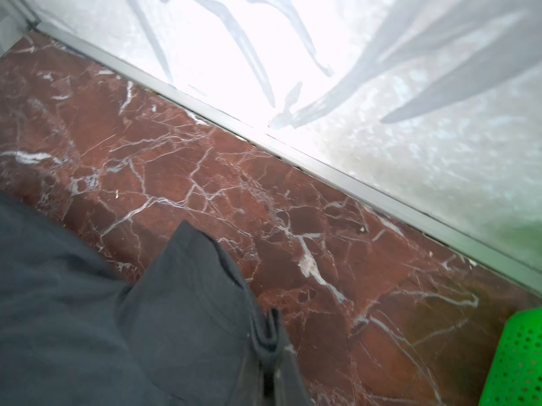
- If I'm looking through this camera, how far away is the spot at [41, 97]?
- Approx. 15.2 inches
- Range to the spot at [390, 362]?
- Approx. 9.5 inches
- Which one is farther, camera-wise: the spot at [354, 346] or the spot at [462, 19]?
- The spot at [354, 346]
